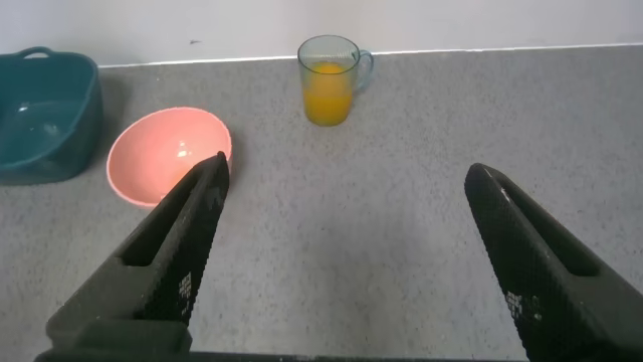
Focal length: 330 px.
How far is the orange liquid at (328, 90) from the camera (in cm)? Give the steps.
Physical size ~ 9.0 cm
Edges: (328, 62), (328, 125)
Size in pixels = 125 - 62 = 63 px
Depth = focal length * physical size / size in pixels = 330 * 9.0 / 63 = 47.1 cm
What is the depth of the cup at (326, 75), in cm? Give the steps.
Physical size ~ 11.7 cm
Edges: (305, 112), (348, 40)
Size in pixels = sqrt((348 - 305)**2 + (112 - 40)**2) = 84 px
Depth = focal length * physical size / size in pixels = 330 * 11.7 / 84 = 46.0 cm
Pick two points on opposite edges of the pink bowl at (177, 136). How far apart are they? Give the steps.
Physical size ~ 14.7 cm
Edges: (111, 184), (219, 120)
Size in pixels = sqrt((219 - 111)**2 + (184 - 120)**2) = 126 px
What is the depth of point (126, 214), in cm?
43.2
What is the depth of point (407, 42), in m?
0.596
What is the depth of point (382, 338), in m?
0.352
